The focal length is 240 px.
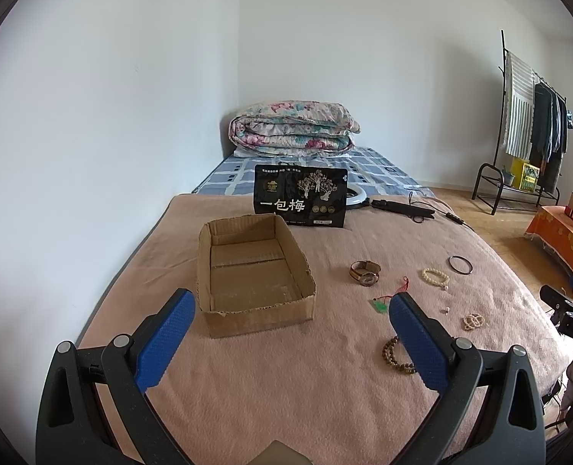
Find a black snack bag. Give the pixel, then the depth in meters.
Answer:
(300, 196), 0.585 meters

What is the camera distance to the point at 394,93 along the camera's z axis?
58.13 inches

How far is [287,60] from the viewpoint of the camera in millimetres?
1379

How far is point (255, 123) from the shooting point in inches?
46.38

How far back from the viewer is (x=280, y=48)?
4.356ft

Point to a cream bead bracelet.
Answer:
(434, 277)

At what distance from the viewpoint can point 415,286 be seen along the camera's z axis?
40.4 centimetres

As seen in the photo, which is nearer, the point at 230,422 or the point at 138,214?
the point at 230,422

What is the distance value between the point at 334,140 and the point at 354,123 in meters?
0.160

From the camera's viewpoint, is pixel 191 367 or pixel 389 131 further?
pixel 389 131

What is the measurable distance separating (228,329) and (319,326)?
0.136m

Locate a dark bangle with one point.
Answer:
(460, 266)

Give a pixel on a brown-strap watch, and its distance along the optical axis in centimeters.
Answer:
(365, 273), 41.4 centimeters

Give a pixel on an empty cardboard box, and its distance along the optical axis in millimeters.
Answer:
(250, 274), 439 millimeters

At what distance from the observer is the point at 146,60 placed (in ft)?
1.344

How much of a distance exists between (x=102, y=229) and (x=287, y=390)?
17.84 inches

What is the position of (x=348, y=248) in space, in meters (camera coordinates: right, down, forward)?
(0.140, 0.036, 0.518)

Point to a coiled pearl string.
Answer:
[474,321]

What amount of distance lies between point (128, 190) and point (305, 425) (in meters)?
0.578

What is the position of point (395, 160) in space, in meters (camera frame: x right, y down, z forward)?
(0.923, -0.601, 1.770)

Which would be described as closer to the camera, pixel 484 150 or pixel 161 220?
pixel 161 220

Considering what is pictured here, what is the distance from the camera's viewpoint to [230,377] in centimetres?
26.4

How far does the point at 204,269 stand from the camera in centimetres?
40.1
